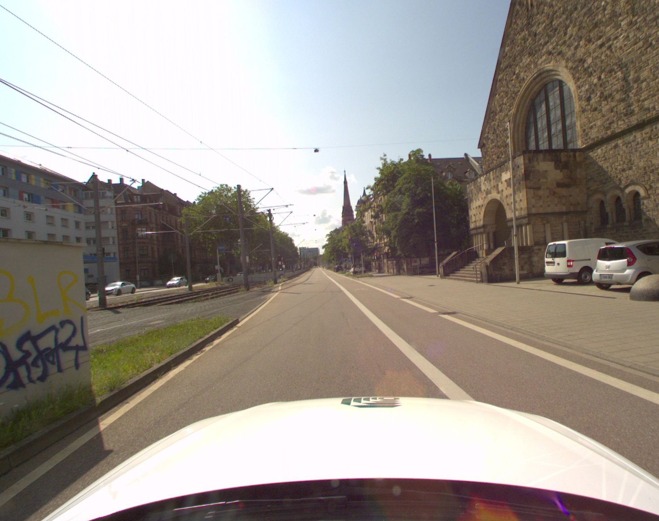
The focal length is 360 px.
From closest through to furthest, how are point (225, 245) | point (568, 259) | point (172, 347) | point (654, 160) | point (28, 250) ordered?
point (28, 250)
point (172, 347)
point (568, 259)
point (654, 160)
point (225, 245)

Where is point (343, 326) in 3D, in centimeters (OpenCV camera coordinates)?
(42, 165, 907)

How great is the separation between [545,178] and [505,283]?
20.4 ft

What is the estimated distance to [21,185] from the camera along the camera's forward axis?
184 feet

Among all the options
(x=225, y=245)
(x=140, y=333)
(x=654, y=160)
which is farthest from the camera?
(x=225, y=245)

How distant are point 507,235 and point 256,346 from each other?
74.3 feet

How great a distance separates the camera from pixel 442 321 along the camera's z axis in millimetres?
9033

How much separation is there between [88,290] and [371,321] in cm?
635

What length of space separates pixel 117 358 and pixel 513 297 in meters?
11.5

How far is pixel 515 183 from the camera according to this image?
53.1ft

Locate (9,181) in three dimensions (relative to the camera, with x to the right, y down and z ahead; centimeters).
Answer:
(-4332, -1067, 5392)

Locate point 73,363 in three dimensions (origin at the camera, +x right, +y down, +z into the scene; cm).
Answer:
(-304, 123, 466)

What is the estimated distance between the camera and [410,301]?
1390 centimetres

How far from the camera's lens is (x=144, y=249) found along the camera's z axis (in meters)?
71.2

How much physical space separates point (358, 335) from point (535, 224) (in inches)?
611

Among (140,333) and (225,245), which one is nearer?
(140,333)

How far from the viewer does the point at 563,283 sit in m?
14.5

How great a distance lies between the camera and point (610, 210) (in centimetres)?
1683

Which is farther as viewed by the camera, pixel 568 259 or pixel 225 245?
pixel 225 245

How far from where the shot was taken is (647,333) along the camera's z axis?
5.72 metres

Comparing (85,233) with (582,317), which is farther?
(85,233)

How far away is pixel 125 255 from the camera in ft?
232

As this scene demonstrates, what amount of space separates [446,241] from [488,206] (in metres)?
9.70
